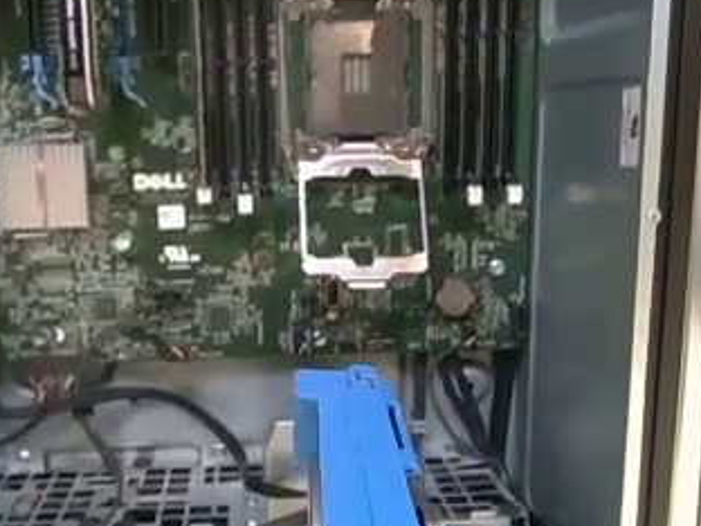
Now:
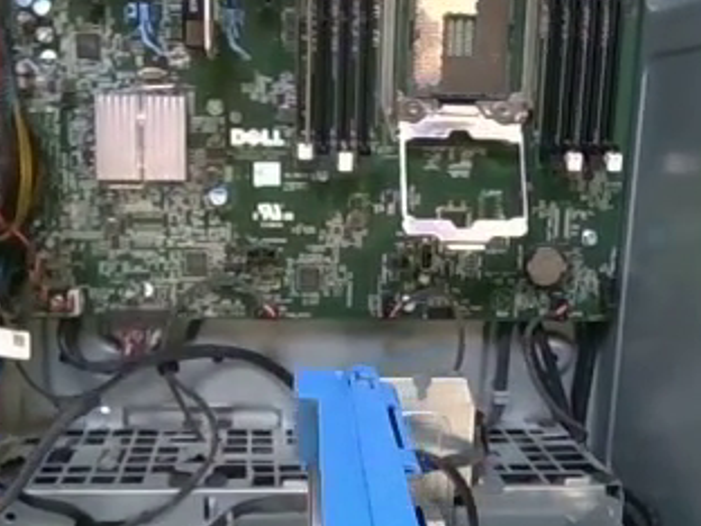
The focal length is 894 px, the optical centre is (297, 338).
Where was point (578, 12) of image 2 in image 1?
[474, 46]
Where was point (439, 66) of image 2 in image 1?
[337, 104]
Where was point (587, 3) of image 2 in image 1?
[482, 37]
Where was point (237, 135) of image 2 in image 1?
[139, 180]
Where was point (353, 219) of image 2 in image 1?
[260, 258]
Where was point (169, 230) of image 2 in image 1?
[77, 275]
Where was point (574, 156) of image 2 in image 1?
[474, 189]
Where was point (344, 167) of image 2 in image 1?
[244, 209]
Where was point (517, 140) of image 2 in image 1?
[417, 175]
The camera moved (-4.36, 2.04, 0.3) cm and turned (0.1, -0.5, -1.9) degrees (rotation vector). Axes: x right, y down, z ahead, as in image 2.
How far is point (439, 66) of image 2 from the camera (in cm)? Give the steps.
Match in image 1: (337, 104)
Lens distortion: small
Corrected for the turn = (337, 104) rotated by (-0.1, 0.5, 1.9) degrees = (353, 107)
Parallax in x = 353 - 439 = -86 px
Pixels from centre = 353 - 297 = 56 px
Depth = (focal length * move right - pixels from centre * move ahead) / parallax = (894 * (-4.36) - 56 * 0.3) / (-86) = (-3897.84 - 16.8) / (-86) = -3914.64 / (-86) = 45.5 cm
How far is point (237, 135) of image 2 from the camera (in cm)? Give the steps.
Match in image 1: (139, 180)
Lens distortion: small
Corrected for the turn = (139, 180) rotated by (-0.1, 0.5, 1.9) degrees = (152, 177)
Parallax in x = 152 - 237 = -85 px
Pixels from centre = 152 - 297 = -145 px
Depth = (focal length * move right - pixels from centre * move ahead) / parallax = (894 * (-4.36) - (-145) * 0.3) / (-85) = (-3897.84 - (-43.5)) / (-85) = -3854.34 / (-85) = 45.3 cm
